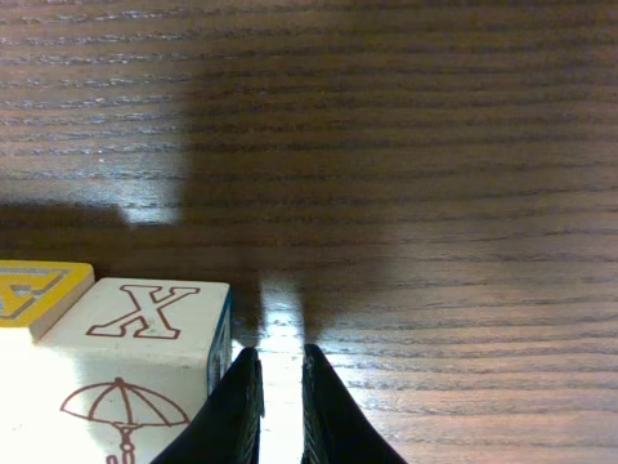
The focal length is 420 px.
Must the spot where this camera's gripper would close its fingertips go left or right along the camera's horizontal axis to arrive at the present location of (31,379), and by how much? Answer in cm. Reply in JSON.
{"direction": "left", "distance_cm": 4.1}

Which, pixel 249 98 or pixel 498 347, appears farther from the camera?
pixel 498 347

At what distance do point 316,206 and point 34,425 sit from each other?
0.070 meters

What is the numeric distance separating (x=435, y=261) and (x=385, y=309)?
16mm

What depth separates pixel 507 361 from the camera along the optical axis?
0.109 meters

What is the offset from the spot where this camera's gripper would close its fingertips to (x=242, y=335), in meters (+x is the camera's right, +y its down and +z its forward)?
(-0.007, -0.009, 0.006)

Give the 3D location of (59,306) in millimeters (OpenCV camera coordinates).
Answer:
(-49, 15, 78)

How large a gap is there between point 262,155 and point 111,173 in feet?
0.109

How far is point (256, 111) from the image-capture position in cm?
8.6

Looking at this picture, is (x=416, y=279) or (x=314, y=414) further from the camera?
(x=416, y=279)

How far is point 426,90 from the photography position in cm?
8.8

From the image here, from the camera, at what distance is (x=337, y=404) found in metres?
0.068

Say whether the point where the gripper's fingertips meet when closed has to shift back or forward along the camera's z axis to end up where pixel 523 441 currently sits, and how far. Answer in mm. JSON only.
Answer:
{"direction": "forward", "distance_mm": 23}

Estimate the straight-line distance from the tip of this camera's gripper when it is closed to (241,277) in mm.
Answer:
25

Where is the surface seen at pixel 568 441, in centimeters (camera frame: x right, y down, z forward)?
(6.9, 5.6, 11.8)

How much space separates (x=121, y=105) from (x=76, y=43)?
1.4 centimetres

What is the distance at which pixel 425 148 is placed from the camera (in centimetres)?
9.1

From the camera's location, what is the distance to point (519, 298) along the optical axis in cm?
10.4

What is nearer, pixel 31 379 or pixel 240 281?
pixel 31 379

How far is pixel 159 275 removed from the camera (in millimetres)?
94

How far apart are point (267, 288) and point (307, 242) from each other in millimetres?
14

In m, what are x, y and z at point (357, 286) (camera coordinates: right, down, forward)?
(0.011, 0.013, 0.100)

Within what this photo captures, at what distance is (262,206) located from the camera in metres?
0.092

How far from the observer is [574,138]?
0.093m
